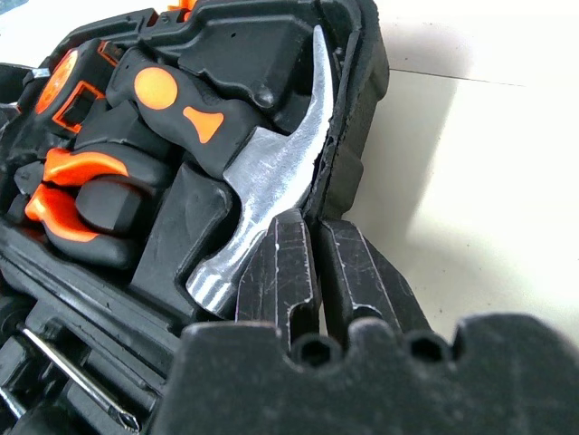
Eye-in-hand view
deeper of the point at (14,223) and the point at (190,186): The point at (14,223)
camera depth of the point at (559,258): 10 cm
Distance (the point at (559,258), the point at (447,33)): 10 cm
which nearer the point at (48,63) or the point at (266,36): The point at (266,36)
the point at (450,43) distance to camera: 15 cm
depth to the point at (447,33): 15 cm
